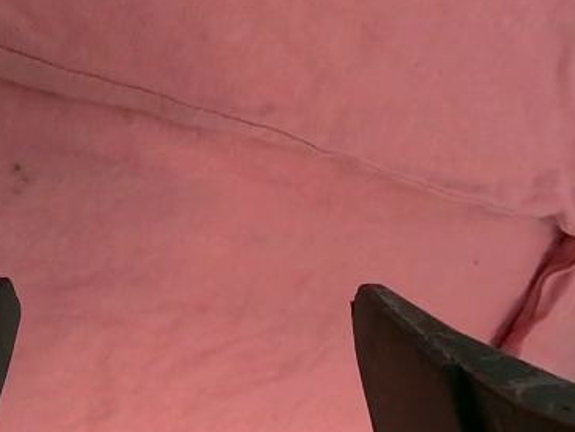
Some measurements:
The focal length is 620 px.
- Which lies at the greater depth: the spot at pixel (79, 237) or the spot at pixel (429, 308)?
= spot at pixel (429, 308)
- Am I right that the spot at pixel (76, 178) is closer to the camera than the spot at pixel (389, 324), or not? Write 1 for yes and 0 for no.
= 0
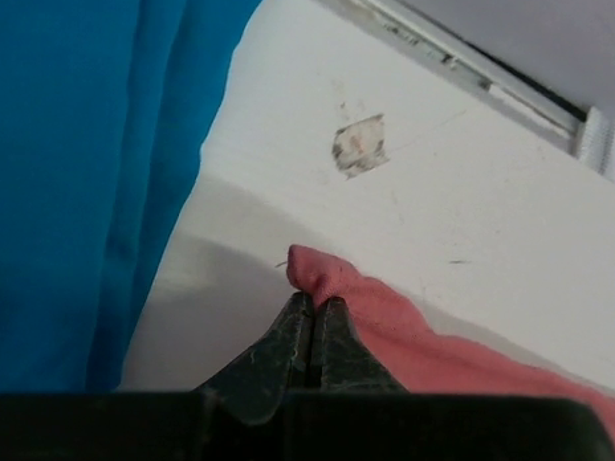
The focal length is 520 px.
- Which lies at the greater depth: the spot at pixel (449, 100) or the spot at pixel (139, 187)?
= spot at pixel (449, 100)
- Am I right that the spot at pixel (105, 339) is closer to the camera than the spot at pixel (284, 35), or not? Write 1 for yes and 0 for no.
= 1
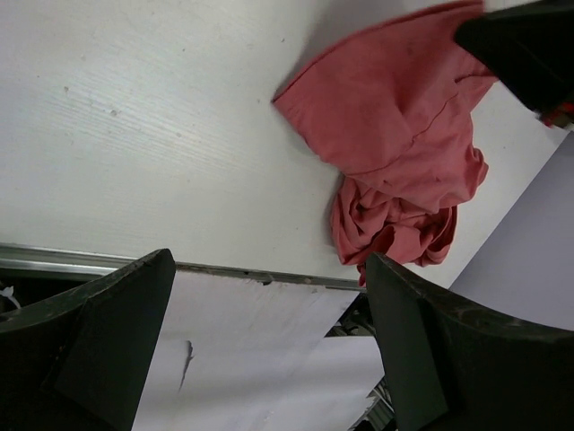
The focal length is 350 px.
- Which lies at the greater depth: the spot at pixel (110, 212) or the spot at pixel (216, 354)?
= spot at pixel (216, 354)
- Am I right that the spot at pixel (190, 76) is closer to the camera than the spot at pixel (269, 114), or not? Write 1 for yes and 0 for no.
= 1
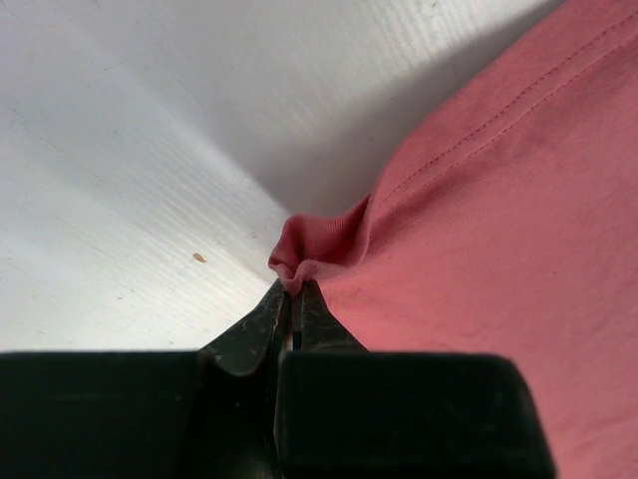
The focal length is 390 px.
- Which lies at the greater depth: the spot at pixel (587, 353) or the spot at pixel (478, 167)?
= spot at pixel (587, 353)
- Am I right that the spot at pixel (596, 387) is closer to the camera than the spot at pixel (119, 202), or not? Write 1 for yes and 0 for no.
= 0
